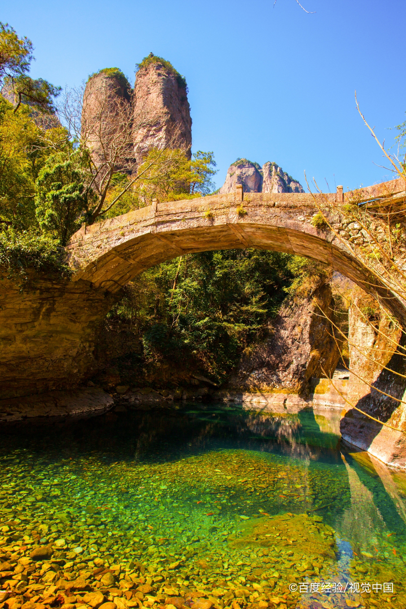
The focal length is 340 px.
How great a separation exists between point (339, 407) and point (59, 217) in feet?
48.2

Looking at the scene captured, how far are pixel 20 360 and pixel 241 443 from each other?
7.32m

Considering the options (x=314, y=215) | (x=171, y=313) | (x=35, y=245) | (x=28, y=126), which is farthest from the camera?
(x=171, y=313)

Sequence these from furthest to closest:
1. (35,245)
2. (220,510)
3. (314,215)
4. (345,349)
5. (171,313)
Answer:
(345,349) > (171,313) > (35,245) > (314,215) > (220,510)

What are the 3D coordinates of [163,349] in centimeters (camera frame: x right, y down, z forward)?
(-195, 220, 1688)

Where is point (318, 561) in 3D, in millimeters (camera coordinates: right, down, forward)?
(1274, 2843, 3795)

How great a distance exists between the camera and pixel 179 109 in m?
46.8

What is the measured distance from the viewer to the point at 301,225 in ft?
23.8

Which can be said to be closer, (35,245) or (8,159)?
(35,245)

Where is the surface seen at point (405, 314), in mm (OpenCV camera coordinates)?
(4031, 207, 6832)

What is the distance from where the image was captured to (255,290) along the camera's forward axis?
1906cm

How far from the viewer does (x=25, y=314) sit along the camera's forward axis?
10320 millimetres

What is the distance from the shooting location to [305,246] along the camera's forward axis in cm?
791

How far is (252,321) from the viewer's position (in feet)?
61.8

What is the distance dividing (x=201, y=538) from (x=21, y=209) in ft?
41.4

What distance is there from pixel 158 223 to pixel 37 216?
4792 millimetres

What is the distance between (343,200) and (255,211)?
1828mm

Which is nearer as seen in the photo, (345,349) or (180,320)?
(180,320)

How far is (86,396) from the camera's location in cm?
1353

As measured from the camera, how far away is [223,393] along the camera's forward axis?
17.8 metres

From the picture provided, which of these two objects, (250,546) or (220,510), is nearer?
(250,546)

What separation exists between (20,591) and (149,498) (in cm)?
244

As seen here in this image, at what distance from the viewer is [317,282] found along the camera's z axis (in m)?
18.7
